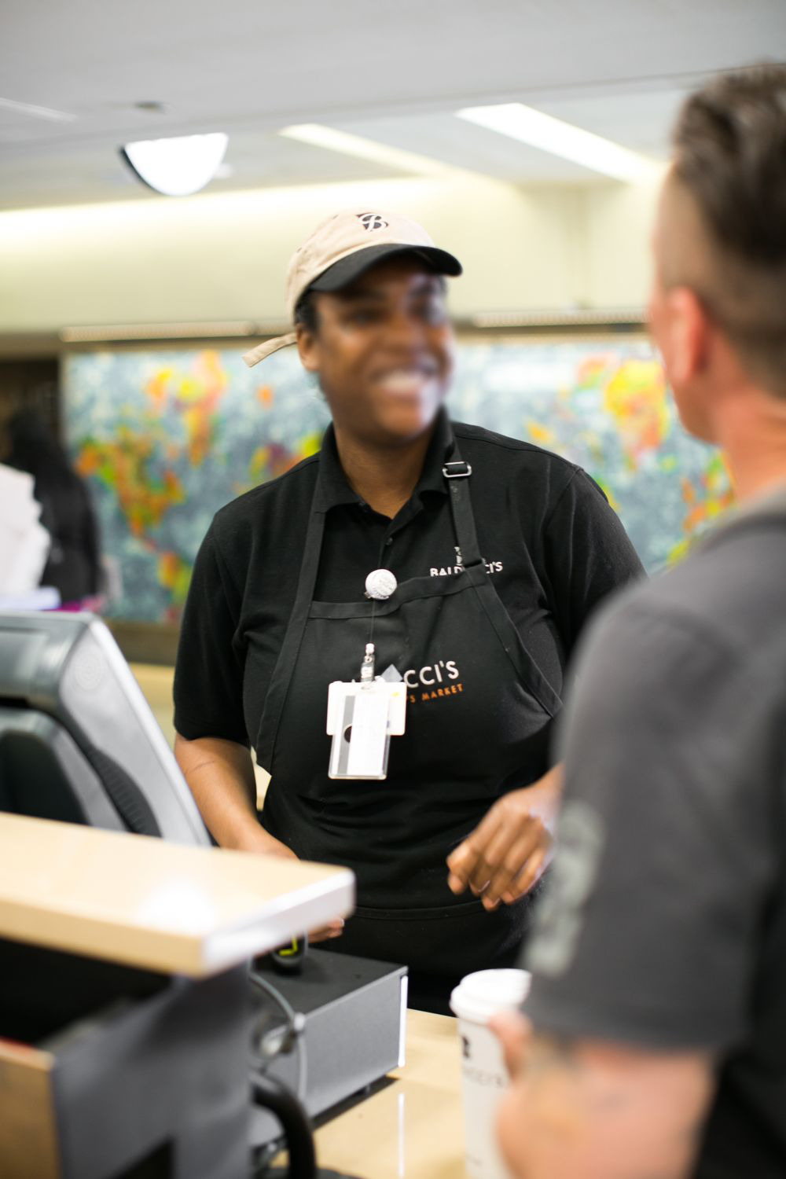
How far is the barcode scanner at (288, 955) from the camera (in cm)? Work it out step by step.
Edges: (270, 955), (305, 955)
True size ≈ 3.9 cm
Size in the image = 305 - 270 = 35 px
Focal length ≈ 1260 px
Distance = focal length × true size / size in the image = 1260 × 3.9 / 35 = 140.4 cm
